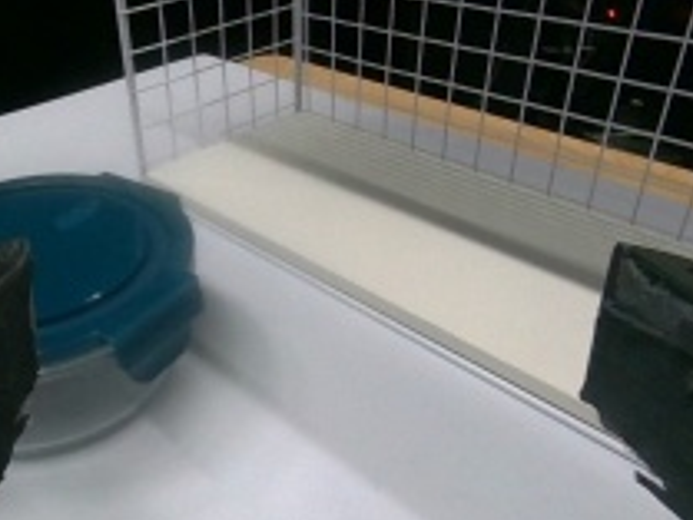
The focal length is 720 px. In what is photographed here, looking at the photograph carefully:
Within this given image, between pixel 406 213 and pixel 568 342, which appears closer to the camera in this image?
pixel 568 342

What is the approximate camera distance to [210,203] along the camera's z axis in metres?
0.447

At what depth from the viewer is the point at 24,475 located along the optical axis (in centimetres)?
27.7

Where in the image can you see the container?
(41, 269)

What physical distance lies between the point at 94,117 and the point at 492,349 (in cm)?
41.0

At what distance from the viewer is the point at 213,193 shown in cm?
45.8

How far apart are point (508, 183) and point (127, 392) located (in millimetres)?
290

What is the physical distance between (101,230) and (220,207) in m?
0.135

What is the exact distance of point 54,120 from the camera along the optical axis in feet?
1.920

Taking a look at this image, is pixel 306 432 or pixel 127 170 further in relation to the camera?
pixel 127 170

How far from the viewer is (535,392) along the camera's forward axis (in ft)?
1.071

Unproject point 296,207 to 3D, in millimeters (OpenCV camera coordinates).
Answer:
(-32, -33, 447)

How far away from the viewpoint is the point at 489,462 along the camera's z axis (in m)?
0.301

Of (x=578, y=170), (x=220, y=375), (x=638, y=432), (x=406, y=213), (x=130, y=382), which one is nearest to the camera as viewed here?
(x=638, y=432)

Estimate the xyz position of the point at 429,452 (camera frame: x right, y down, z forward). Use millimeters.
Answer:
(32, 78, 303)

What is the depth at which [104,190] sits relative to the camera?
0.342 meters

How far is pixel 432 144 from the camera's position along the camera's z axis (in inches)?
21.16

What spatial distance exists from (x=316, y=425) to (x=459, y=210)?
0.614ft
